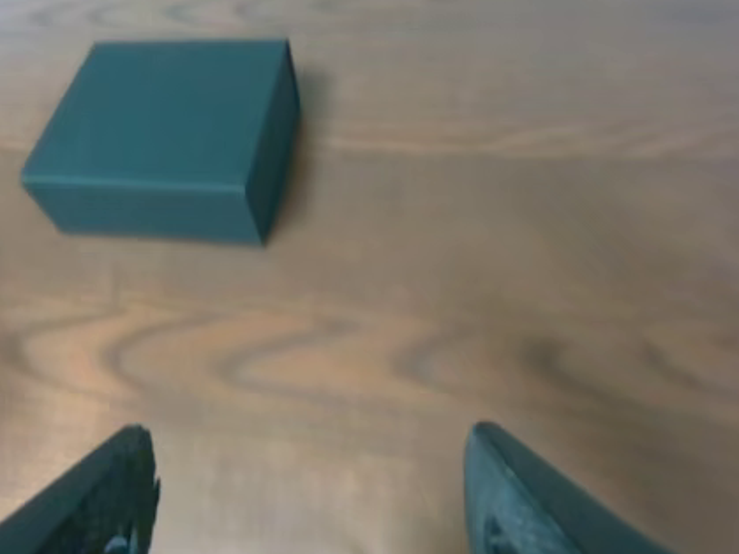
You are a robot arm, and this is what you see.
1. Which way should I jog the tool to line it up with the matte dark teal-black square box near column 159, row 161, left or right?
left
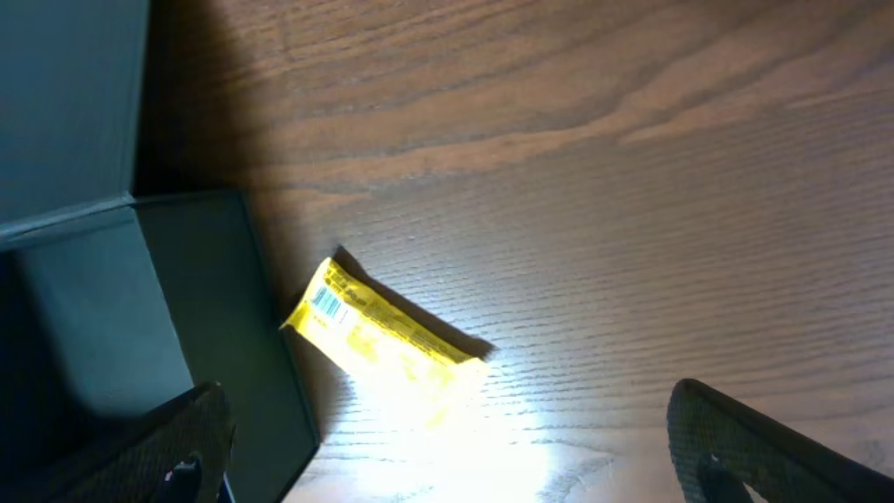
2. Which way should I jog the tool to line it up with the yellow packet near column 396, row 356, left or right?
left
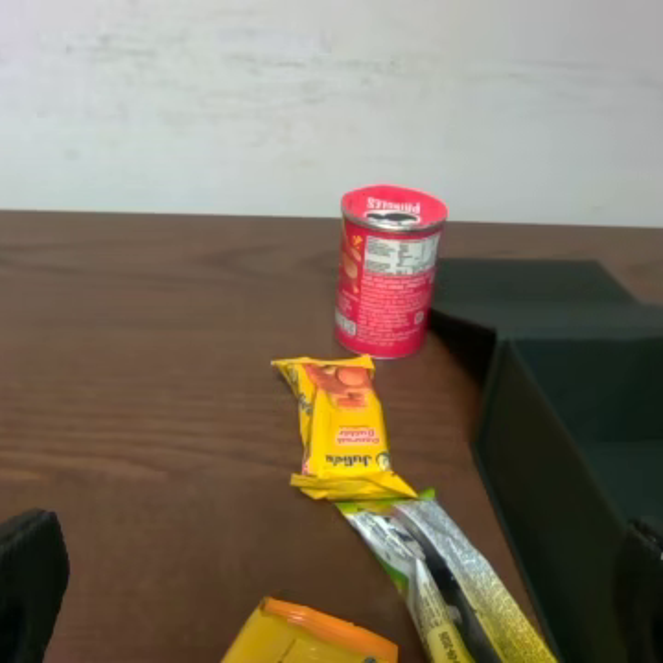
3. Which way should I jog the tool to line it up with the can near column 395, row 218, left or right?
right
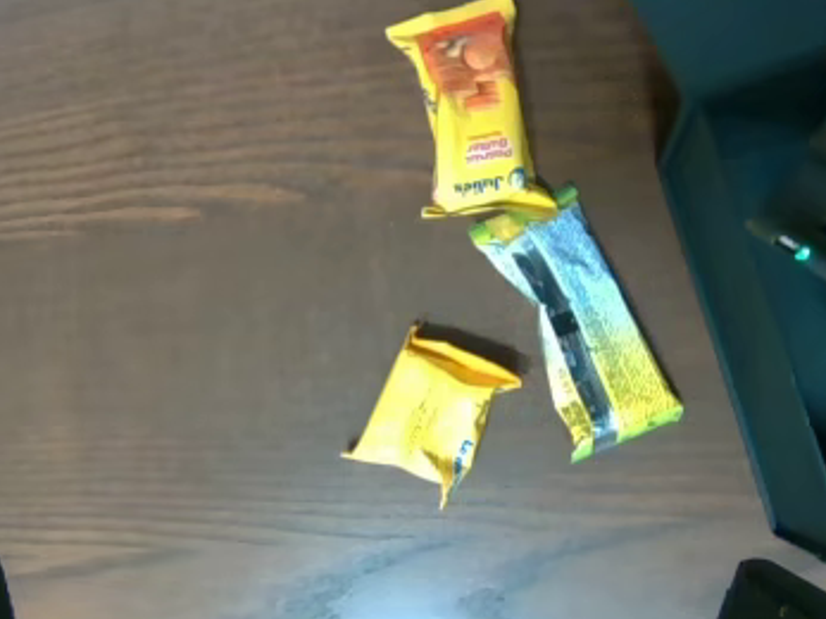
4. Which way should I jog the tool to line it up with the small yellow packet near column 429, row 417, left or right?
right
